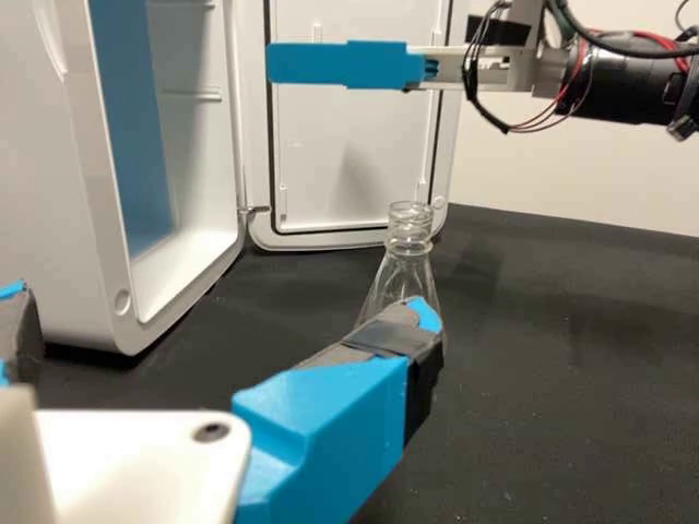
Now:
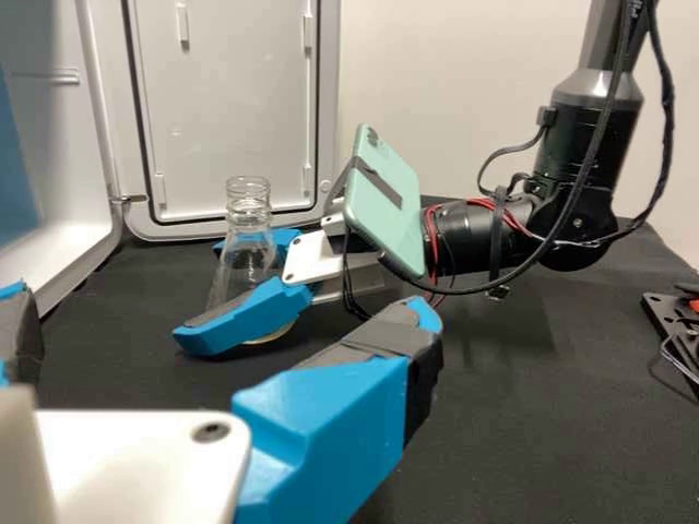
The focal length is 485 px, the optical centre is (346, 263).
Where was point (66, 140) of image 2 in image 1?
[204, 152]
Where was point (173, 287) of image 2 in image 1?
[293, 297]
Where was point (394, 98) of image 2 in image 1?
[512, 113]
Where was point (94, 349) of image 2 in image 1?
[227, 353]
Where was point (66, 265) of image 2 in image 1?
[200, 270]
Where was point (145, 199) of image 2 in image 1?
[268, 210]
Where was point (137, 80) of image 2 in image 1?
[271, 97]
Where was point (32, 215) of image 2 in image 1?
[169, 221]
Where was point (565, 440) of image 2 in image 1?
out of view
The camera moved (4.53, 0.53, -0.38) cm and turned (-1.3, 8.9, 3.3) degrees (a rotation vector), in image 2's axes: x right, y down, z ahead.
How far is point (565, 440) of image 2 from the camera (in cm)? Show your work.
In image 1: out of view, so can't triangulate
Depth by eye ≈ 34.2 cm
